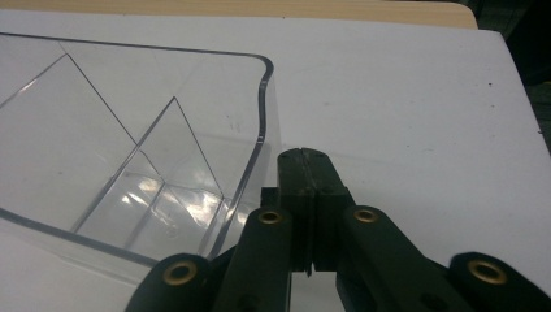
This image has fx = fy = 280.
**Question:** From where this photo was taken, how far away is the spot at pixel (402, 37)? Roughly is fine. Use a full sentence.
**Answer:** Seen from the camera, the spot at pixel (402, 37) lies at a depth of 27 centimeters.

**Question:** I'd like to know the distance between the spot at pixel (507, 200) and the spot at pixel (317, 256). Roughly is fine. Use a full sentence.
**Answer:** From the spot at pixel (507, 200) to the spot at pixel (317, 256) it is 15 centimeters.

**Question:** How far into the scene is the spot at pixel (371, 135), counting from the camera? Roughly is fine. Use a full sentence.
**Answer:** The depth of the spot at pixel (371, 135) is 20 centimeters.

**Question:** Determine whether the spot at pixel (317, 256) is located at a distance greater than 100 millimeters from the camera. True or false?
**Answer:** False.

